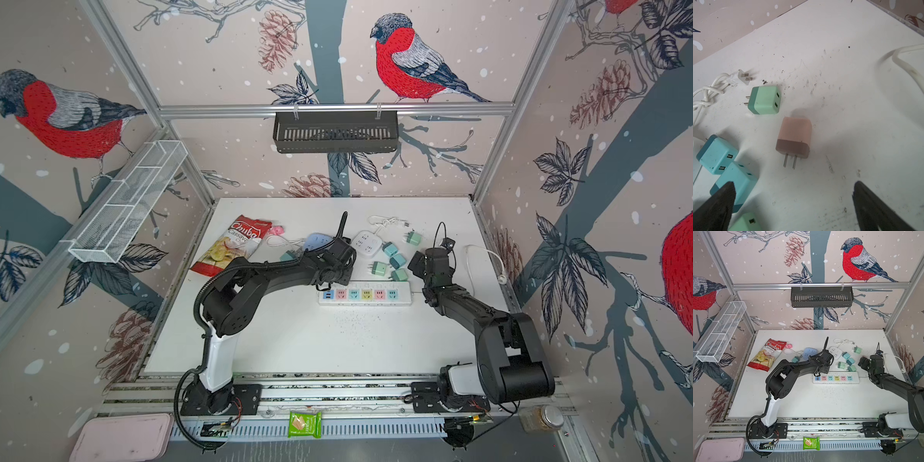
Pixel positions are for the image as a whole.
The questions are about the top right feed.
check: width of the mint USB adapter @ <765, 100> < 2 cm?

Nope.

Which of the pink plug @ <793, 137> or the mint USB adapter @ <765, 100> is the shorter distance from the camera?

pink plug

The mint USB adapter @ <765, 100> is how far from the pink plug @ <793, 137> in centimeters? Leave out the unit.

7.8

